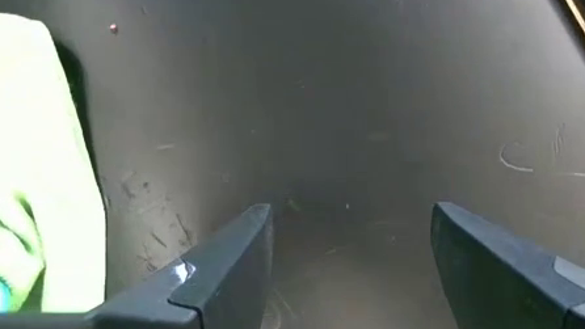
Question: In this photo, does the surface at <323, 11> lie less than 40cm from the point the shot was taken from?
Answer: yes

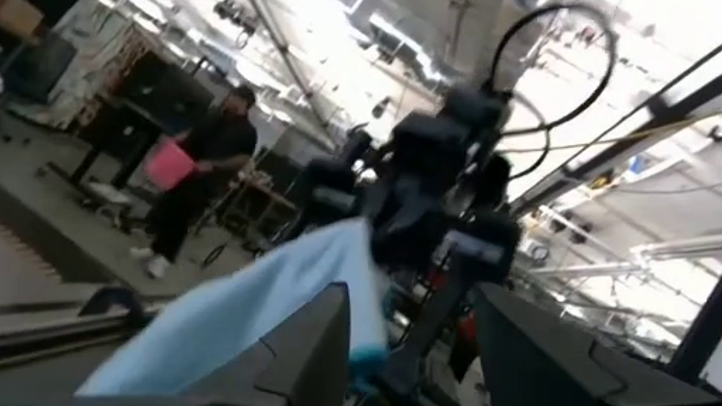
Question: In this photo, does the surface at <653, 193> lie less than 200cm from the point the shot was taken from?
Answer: no

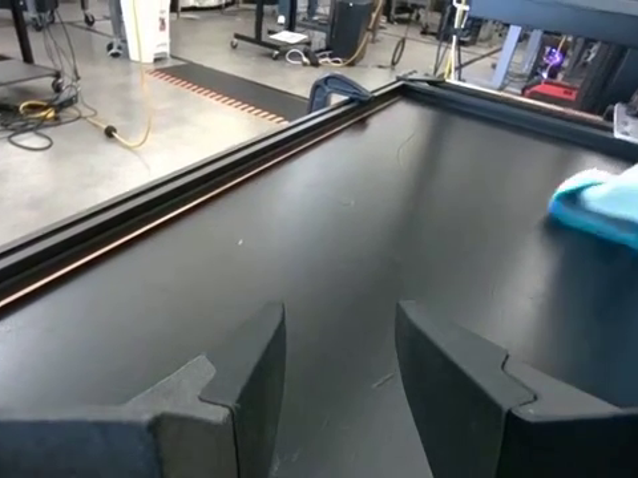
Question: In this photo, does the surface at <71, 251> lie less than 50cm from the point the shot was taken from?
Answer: yes

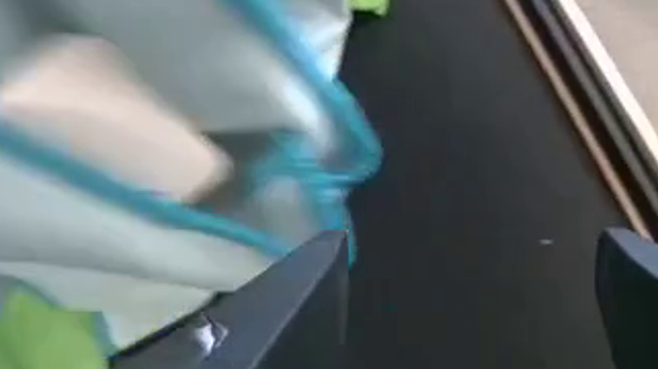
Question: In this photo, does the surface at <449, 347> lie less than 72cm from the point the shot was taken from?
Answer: yes

